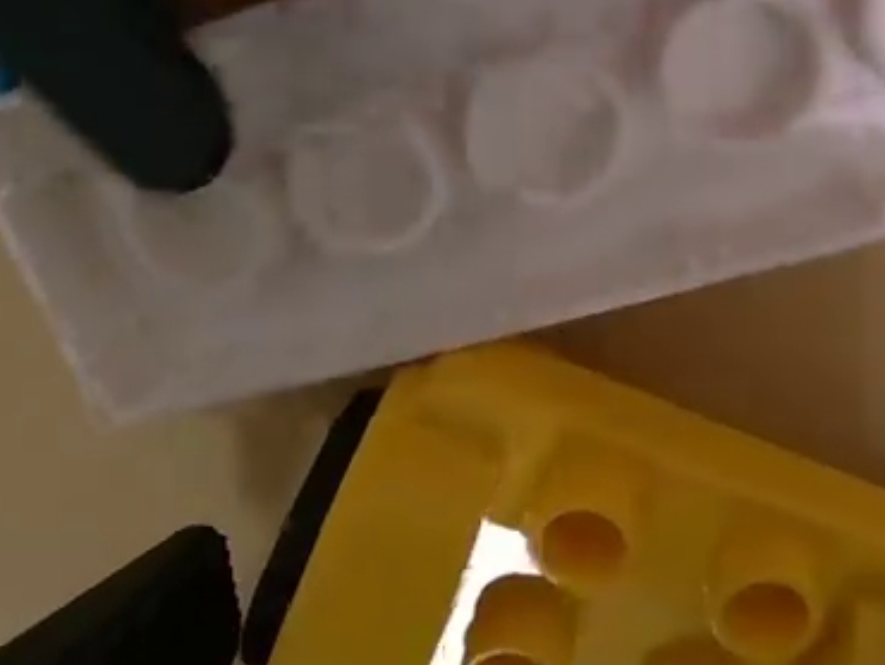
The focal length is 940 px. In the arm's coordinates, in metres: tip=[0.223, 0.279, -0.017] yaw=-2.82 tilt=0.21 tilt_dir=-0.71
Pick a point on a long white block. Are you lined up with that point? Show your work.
Long white block: at (654, 70)
Spot straight below the gripper: (582, 572)
Gap right in the image ≈ 0.007 m
Gap up in the image ≈ 0.052 m
Image right, in the arm's axes = (cos(yaw), sin(yaw)) = (cos(-2.82), sin(-2.82)) = (-0.949, -0.316)
Image up, in the arm's axes = (-sin(yaw), cos(yaw)) = (0.316, -0.949)
Move = gap right * image right + gap up * image up = 0.007 * (-0.949, -0.316) + 0.052 * (0.316, -0.949) = (0.010, -0.052) m
Target = tip + move = (0.223, 0.279) + (0.010, -0.052) = (0.233, 0.227) m
Distance to move = sqrt(0.010^2 + (-0.052)^2) = 0.053 m
Lined up (within 0.02 m)? 0.053 >= 0.02, so no
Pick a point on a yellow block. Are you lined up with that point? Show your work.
Yellow block: at (582, 477)
Spot straight below the gripper: (582, 572)
Gap right in the image ≈ 0.001 m
Gap up in the image ≈ 0.019 m
Image right, in the arm's axes = (cos(yaw), sin(yaw)) = (cos(-2.82), sin(-2.82)) = (-0.949, -0.316)
Image up, in the arm's axes = (-sin(yaw), cos(yaw)) = (0.316, -0.949)
Move = gap right * image right + gap up * image up = 0.001 * (-0.949, -0.316) + 0.019 * (0.316, -0.949) = (0.005, -0.018) m
Target = tip + move = (0.223, 0.279) + (0.005, -0.018) = (0.228, 0.261) m
Distance to move = sqrt(0.005^2 + (-0.018)^2) = 0.019 m
Lined up (within 0.02 m)? 0.019 < 0.02, so yes
